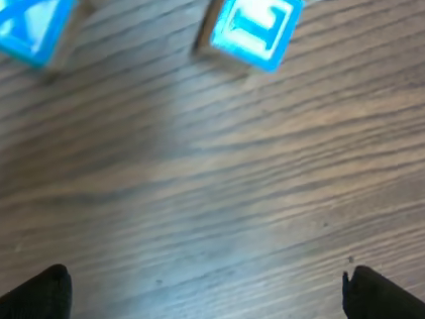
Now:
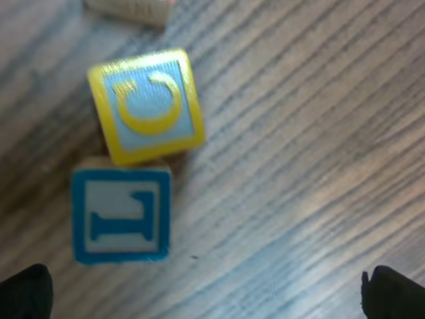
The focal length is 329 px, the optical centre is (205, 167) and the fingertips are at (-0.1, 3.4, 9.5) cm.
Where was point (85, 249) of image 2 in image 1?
[221, 34]
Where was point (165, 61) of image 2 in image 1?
out of view
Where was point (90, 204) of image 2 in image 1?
[241, 0]
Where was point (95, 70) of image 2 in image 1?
out of view
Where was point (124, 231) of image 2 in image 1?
[254, 33]
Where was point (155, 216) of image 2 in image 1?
[279, 32]
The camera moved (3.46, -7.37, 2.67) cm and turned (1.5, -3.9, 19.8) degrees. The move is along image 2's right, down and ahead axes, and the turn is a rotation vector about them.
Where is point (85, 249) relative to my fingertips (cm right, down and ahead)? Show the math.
Match in image 1: (221, 34)
Lens distortion: small
With the camera's turn undone = (221, 34) rotated by (-1.5, 3.9, -19.8) degrees = (199, 42)
Disparity in y = 42 - 249 = -207 px
Pixels from centre = 42 - 167 = -125 px
Depth = (focal length * move down - pixels from centre * move ahead) / disparity = (329 * (-7.37) - (-125) * 2.67) / (-207) = (-2424.73 - (-333.75)) / (-207) = -2090.98 / (-207) = 10.1 cm
Right of the camera = (x - centre x) * depth / focal length = (85 - 205) * 10.1 / 329 = -3.7 cm
Down from the camera = (y - centre y) * depth / focal length = (249 - 167) * 10.1 / 329 = 2.5 cm
From the fingertips = (right, down, depth) - fingertips = (-3.7, 2.5, 10.1) - (-0.1, 3.4, 9.5) = (-3.6, -0.9, 0.6) cm
Between the fingers? maybe
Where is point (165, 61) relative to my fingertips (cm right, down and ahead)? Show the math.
Match in image 1: out of view, so can't triangulate
Depth ~ 9.7 cm
Right of the camera = (x - centre x) * depth / focal length = (165 - 205) * 9.7 / 329 = -1.2 cm
Down from the camera = (y - centre y) * depth / focal length = (61 - 167) * 9.7 / 329 = -3.1 cm
From the fingertips = (right, down, depth) - fingertips = (-1.2, -3.1, 9.7) - (-0.1, 3.4, 9.5) = (-1.1, -6.5, 0.2) cm
Between the fingers? no
